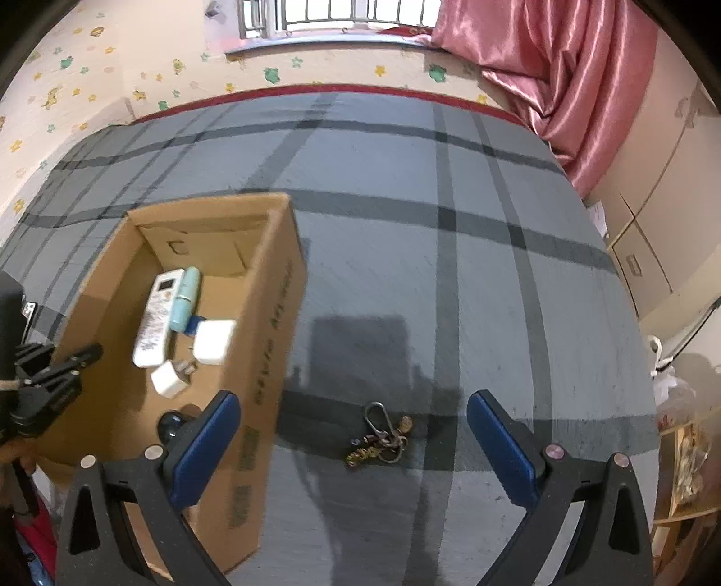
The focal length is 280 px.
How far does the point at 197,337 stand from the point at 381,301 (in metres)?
0.20

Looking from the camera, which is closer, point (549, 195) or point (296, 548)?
point (296, 548)

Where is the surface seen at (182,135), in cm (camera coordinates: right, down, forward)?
(-50.3, -51.7, 56.4)

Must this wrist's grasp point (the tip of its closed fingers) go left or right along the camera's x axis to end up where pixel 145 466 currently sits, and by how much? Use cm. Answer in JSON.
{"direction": "left", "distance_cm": 6.2}

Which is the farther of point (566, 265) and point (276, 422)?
point (566, 265)

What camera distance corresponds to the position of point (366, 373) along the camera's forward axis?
25.8 cm

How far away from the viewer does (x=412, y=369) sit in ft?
0.85

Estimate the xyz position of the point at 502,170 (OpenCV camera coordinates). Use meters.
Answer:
(0.305, -0.297, 0.462)

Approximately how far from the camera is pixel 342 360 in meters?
0.26

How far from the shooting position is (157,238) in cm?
26.6

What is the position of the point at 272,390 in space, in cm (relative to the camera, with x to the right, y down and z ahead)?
(-6.8, 6.4, 21.5)

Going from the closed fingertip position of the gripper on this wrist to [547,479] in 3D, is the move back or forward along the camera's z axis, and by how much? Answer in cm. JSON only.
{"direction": "back", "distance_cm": 7.5}

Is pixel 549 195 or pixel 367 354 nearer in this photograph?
pixel 367 354

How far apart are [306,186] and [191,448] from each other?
0.42 metres

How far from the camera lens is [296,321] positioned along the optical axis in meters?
0.28

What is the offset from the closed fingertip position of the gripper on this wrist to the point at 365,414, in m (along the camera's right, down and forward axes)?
(0.008, 0.053, 0.107)

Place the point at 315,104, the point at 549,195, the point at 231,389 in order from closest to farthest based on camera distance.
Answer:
the point at 231,389, the point at 549,195, the point at 315,104

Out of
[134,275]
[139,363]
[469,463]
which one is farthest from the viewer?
[134,275]

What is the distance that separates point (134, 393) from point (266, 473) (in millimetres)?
187

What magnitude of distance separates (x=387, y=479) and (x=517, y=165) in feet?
2.10

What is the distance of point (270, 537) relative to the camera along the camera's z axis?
0.568 ft

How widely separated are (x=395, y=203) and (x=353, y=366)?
0.834 ft

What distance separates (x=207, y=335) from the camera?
24.4cm

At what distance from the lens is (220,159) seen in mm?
472

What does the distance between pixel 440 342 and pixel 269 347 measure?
0.548 ft

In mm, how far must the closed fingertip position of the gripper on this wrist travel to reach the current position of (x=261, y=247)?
119

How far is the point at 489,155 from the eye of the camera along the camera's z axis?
0.49 meters
